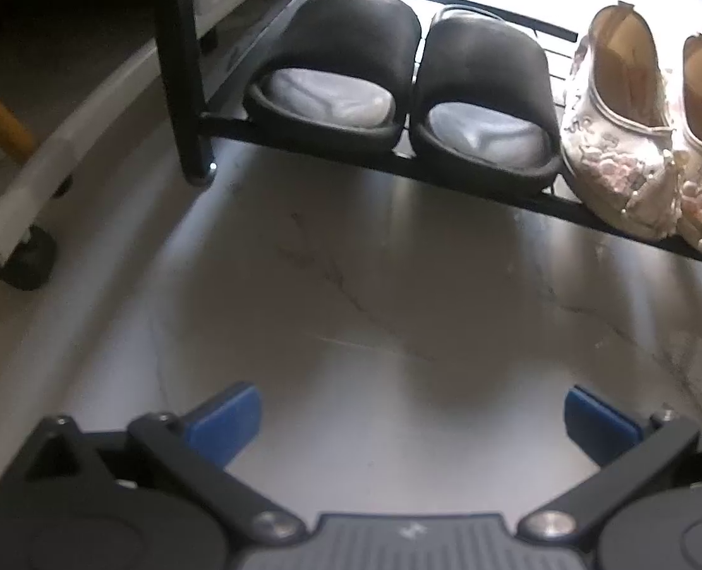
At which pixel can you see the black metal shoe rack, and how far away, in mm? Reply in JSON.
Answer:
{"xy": [470, 190], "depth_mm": 278}

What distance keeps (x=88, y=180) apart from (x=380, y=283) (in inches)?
9.60

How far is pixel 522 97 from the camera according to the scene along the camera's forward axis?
0.898ft

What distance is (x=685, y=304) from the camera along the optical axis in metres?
0.304

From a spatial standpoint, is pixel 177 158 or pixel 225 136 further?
pixel 177 158

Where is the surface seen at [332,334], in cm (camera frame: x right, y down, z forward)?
(-1.1, 2.9, 27.2)

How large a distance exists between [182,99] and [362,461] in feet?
0.788

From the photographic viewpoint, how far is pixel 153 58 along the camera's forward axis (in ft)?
1.001

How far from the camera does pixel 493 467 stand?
0.234m

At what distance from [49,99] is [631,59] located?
0.544 meters

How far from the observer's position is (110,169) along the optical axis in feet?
1.083

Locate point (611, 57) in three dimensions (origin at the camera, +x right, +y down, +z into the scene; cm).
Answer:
(20.3, -18.3, 29.8)

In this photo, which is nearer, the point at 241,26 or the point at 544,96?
the point at 544,96

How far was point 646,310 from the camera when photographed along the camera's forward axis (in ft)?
0.977

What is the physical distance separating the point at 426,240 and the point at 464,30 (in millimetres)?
155

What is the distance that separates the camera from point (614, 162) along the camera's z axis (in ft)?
0.836

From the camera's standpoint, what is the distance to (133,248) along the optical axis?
11.54 inches

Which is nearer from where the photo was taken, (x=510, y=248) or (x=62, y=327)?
(x=62, y=327)
